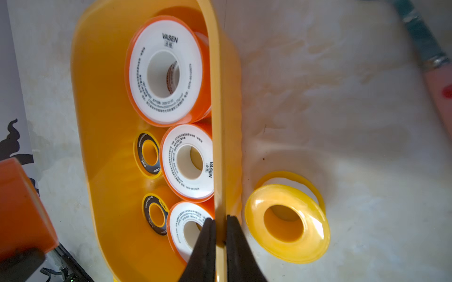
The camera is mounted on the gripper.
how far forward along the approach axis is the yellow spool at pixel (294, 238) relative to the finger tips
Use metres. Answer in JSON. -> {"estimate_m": 0.012}
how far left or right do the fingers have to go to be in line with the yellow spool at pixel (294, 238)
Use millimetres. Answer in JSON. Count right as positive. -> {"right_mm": 54}
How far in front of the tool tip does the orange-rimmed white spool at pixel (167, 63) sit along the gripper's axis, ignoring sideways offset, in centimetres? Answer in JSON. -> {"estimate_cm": 7.9}
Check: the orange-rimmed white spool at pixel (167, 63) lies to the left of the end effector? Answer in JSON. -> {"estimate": true}
